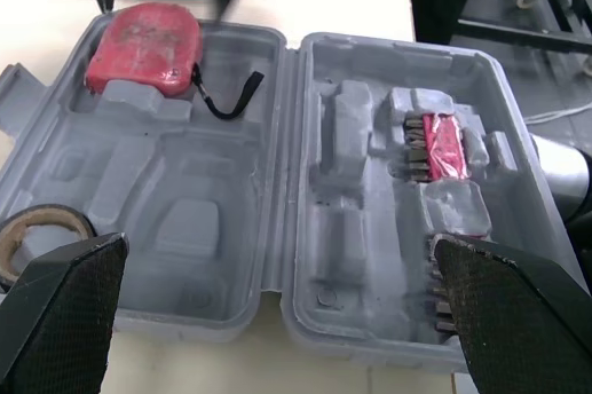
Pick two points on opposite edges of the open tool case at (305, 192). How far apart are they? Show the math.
Physical span ≈ 25.0 cm
Edge pixels: (8, 158), (559, 222)
Span in the image = √((559 - 8)² + (222 - 158)²) = 555 px
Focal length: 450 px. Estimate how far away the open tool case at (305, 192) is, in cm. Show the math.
Depth = focal length × physical span / span in the image = 450 × 25.0 / 555 = 20.3 cm
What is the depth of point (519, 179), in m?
0.220
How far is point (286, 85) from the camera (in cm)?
24.8
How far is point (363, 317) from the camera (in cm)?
17.7
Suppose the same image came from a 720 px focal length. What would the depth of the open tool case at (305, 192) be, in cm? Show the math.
Depth = focal length × physical span / span in the image = 720 × 25.0 / 555 = 32.4 cm
